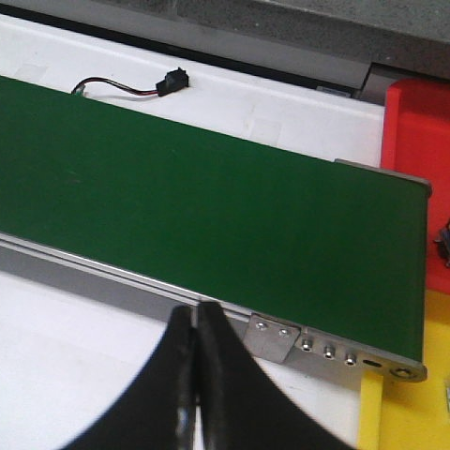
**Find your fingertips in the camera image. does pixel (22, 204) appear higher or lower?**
higher

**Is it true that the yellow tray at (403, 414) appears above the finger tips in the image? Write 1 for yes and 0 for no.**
0

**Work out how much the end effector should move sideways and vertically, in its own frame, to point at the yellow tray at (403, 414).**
14.8 centimetres right, 18.2 centimetres down

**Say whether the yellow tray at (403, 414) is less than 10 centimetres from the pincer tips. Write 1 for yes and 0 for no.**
0

